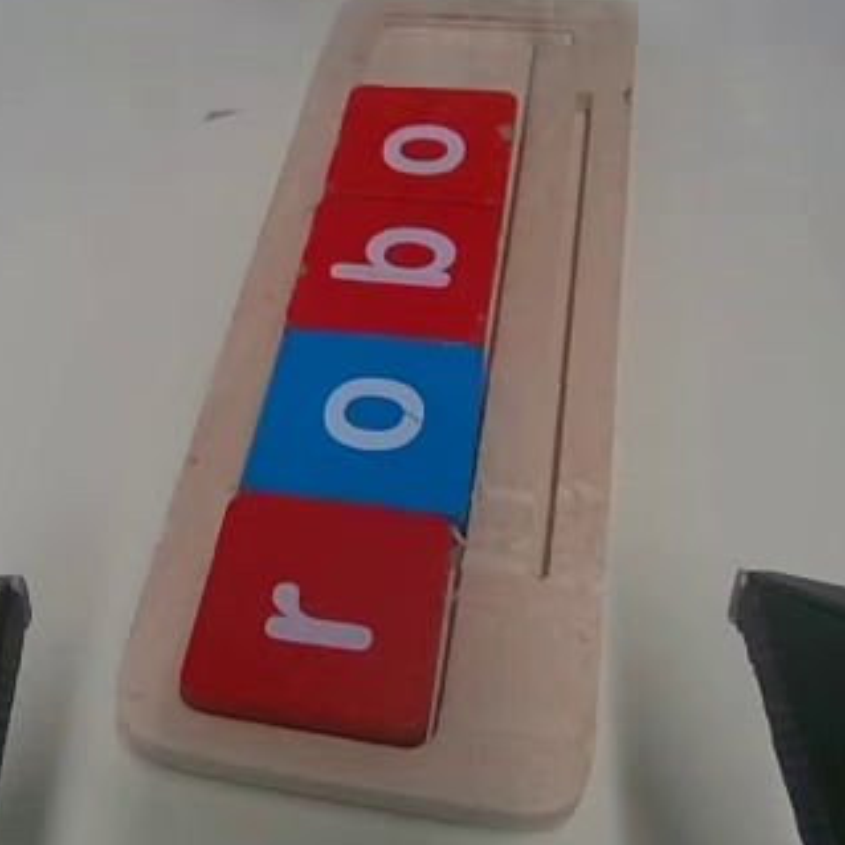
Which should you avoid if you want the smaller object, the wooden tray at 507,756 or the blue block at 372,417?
The wooden tray
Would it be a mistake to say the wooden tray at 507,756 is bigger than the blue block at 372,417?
No
